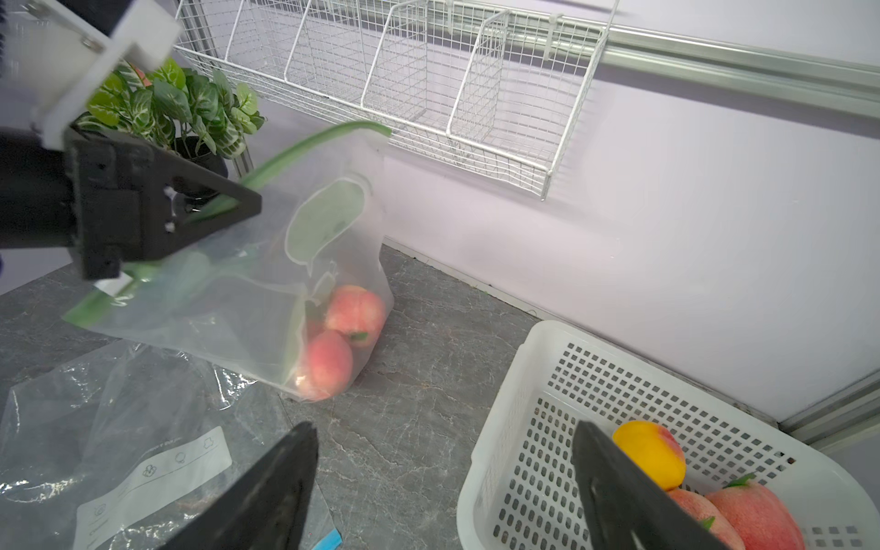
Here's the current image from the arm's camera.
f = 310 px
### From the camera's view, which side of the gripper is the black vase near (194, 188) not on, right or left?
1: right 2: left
1

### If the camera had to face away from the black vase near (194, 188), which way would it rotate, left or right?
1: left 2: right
2

